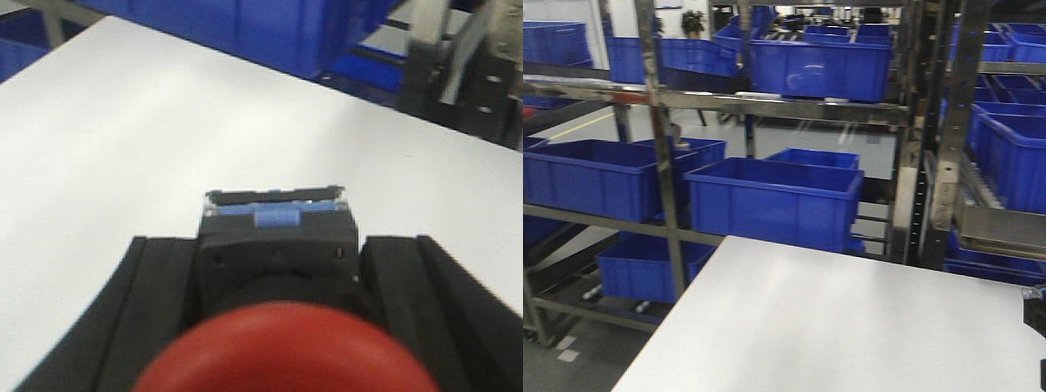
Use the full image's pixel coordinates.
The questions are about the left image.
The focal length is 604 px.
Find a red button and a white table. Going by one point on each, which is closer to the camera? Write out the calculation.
Red button: pixel (280, 385), depth ≈ 7.2 cm
White table: pixel (75, 177), depth ≈ 61.7 cm
Depths: 7.2 < 61.7
Answer: red button
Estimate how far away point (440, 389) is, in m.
0.085
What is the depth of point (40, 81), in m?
0.741
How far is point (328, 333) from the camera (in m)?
0.075
